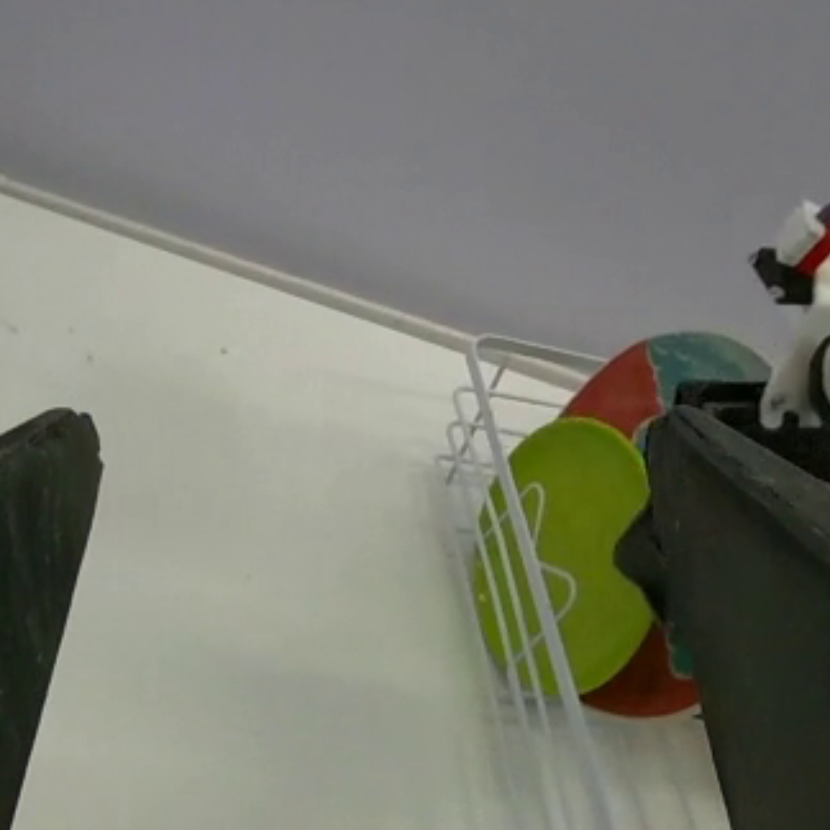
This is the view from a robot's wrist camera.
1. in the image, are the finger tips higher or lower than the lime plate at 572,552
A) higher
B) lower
A
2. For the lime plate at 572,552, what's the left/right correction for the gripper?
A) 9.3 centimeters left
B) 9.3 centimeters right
B
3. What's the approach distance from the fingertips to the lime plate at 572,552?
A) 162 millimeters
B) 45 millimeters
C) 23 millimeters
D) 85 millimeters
A
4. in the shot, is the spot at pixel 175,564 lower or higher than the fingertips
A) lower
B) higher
A
